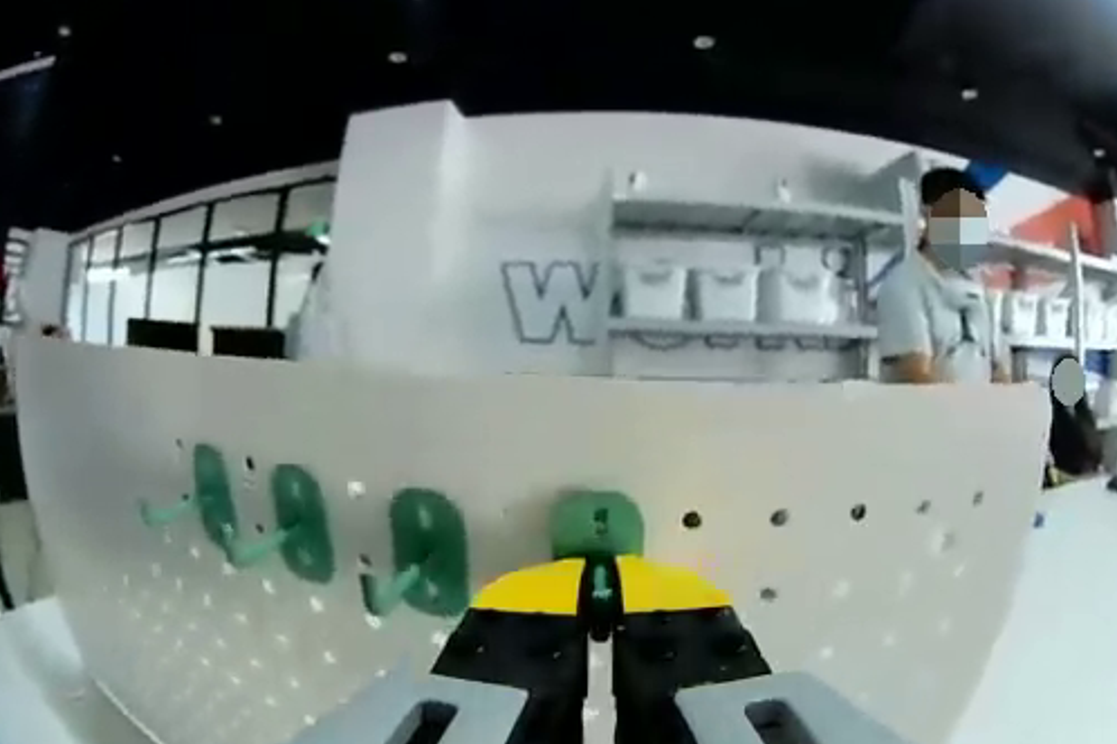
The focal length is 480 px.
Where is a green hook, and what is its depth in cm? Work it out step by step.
Position in the image: (597, 529)
Edge pixels: (550, 525), (642, 519)
Apparent size = √((642 − 550)² + (525 − 519)²) = 92 px
Real size ≈ 2.5 cm
Distance from the camera = focal length × real size / apparent size = 480 × 2.5 / 92 = 13.0 cm
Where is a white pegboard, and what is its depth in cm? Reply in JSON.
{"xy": [860, 512], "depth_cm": 12.4}
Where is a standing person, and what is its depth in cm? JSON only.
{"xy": [936, 310], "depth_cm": 105.7}
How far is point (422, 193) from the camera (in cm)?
248.8
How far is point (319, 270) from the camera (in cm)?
238.3
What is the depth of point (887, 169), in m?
2.247
